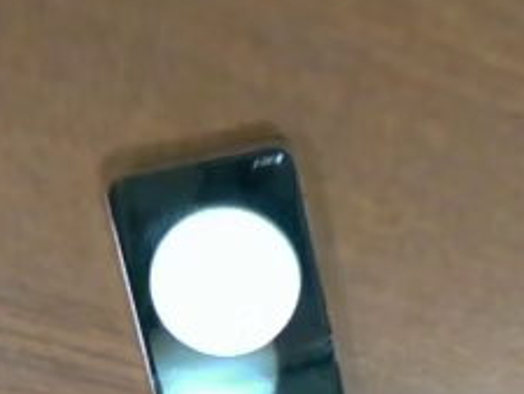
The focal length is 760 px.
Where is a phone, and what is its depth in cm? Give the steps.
Position in the image: (210, 215)
Edge pixels: (152, 383), (334, 343)
Size in pixels = √((334 − 152)² + (383 − 343)²) = 186 px
Actual size ≈ 7.6 cm
Distance = focal length × actual size ÷ size in pixels = 760 × 7.6 ÷ 186 = 31.1 cm
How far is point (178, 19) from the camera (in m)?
0.306
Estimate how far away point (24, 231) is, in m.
0.299
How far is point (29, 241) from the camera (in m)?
0.300
